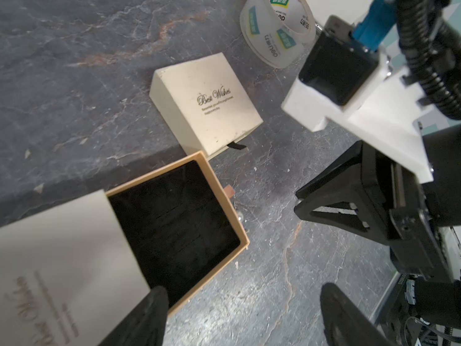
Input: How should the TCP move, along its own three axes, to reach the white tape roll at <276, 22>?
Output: Right by 0.042 m / up by 0.136 m / forward by 0.254 m.
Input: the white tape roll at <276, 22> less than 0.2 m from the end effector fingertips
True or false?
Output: False.
